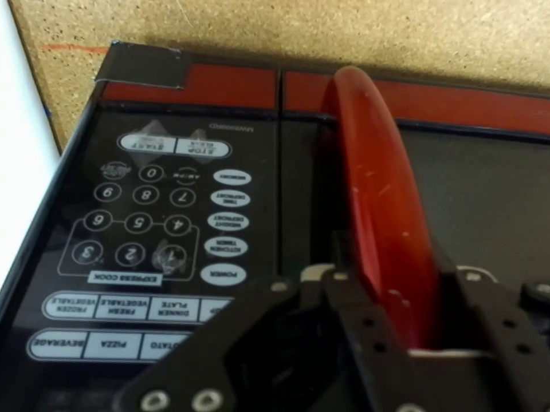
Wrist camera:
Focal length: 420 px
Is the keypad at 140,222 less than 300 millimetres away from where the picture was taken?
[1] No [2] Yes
2

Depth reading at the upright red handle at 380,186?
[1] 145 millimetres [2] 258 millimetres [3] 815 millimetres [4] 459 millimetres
1

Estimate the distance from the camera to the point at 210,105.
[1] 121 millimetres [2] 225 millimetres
2

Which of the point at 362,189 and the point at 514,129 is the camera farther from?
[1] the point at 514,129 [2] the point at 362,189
1

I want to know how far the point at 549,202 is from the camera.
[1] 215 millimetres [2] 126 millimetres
1

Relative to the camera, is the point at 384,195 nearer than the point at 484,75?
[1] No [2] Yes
2

